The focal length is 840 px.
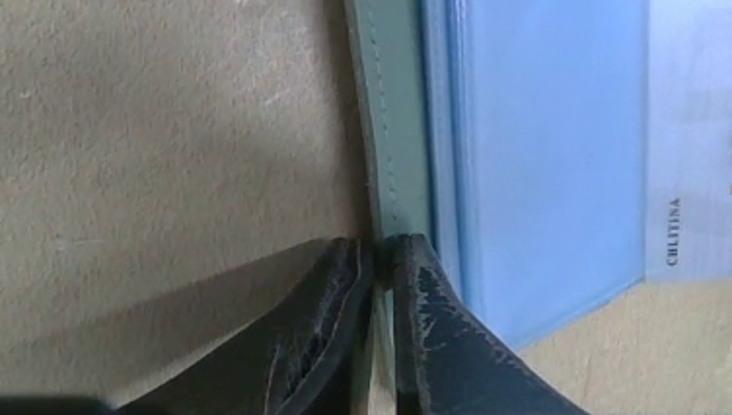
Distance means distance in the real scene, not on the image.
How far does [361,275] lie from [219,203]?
0.084 feet

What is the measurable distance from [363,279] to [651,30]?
73 mm

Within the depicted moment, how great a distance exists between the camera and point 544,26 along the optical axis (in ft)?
0.468

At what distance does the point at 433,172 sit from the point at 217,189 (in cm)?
3.7

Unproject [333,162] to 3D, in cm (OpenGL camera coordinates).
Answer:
(-0.5, 0.8, -14.5)

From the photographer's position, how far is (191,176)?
13.4 centimetres

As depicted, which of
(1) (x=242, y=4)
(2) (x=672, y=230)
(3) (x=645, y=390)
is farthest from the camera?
(3) (x=645, y=390)

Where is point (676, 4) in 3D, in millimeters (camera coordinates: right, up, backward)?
(59, 38, -152)

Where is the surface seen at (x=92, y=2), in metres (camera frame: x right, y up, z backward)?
(-0.038, 0.028, -0.116)

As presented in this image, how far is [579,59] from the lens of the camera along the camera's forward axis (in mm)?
149

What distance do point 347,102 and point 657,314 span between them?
0.110 meters

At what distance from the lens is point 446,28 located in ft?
0.448

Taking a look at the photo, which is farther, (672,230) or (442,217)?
(672,230)

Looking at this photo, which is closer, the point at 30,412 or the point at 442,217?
the point at 30,412

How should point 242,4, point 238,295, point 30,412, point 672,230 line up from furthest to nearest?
point 672,230 > point 238,295 > point 242,4 > point 30,412

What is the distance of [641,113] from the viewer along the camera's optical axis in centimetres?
16.1

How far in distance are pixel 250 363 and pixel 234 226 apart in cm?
5.4

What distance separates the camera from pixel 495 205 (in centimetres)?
15.4

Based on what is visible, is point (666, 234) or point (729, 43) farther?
point (666, 234)

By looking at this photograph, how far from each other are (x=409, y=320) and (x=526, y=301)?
0.233 ft

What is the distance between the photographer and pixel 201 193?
0.136 metres

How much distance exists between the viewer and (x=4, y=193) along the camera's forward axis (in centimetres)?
12.2

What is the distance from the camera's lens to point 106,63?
0.120 meters
